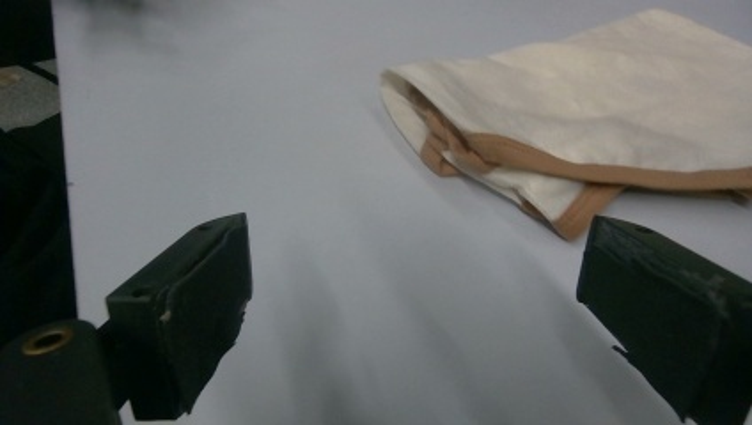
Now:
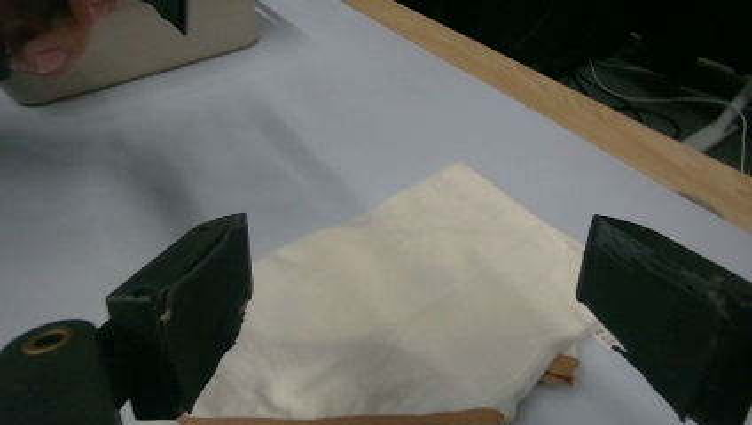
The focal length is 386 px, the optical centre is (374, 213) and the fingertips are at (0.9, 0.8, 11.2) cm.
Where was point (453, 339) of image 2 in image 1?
[697, 126]
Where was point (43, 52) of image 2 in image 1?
out of view
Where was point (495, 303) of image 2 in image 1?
[732, 107]
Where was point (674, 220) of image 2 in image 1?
out of view
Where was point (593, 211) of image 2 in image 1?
out of view
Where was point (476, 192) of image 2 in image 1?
[680, 30]
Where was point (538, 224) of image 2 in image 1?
out of view
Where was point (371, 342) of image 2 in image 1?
[612, 121]
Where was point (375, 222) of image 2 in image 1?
[582, 43]
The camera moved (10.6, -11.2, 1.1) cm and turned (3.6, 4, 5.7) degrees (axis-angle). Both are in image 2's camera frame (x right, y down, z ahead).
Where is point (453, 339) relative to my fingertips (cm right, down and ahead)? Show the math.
Match in image 1: (697, 126)
Lens distortion: small
With the camera's turn undone = (697, 126) rotated by (-3.6, -4, -5.7) degrees = (641, 127)
Disparity in y = 127 - 339 = -212 px
Pixels from centre = 127 - 213 = -86 px
Depth = (focal length · move down - pixels from centre · move ahead) / disparity = (386 · (-11.2) - (-86) · 1.1) / (-212) = (-4323.2 - (-94.6)) / (-212) = -4228.6 / (-212) = 19.9 cm
Right of the camera = (x - centre x) · depth / focal length = (453 - 374) · 19.9 / 386 = 4.1 cm
Down from the camera = (y - centre y) · depth / focal length = (339 - 213) · 19.9 / 386 = 6.5 cm
Offset = (right, down, depth) - fingertips = (4.1, 6.5, 19.9) - (0.9, 0.8, 11.2) = (3.2, 5.7, 8.7) cm
Between the fingers? no
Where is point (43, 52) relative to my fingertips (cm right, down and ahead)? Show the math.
Match in image 1: out of view, so can't triangulate
Depth by eye ≈ 18.1 cm
Right of the camera ≈ -15.7 cm
Down from the camera ≈ -7.6 cm
Offset = (right, down, depth) - fingertips = (-15.7, -7.6, 18.1) - (0.9, 0.8, 11.2) = (-16.6, -8.4, 6.9) cm
Between the fingers? no
